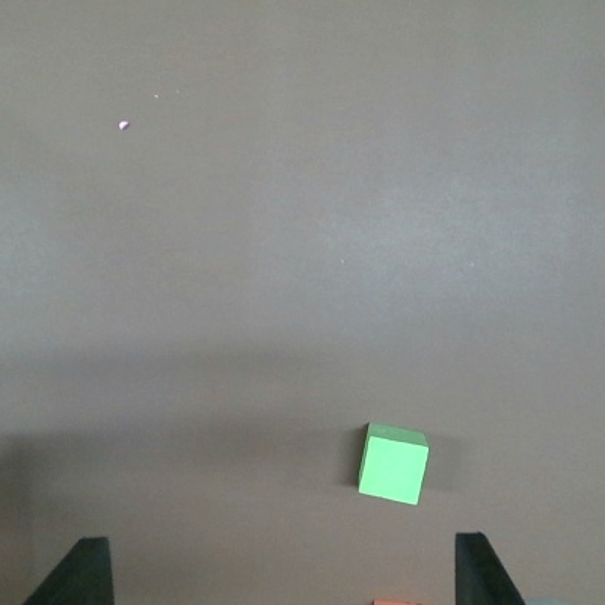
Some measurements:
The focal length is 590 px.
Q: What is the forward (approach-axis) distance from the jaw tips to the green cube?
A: 404 mm
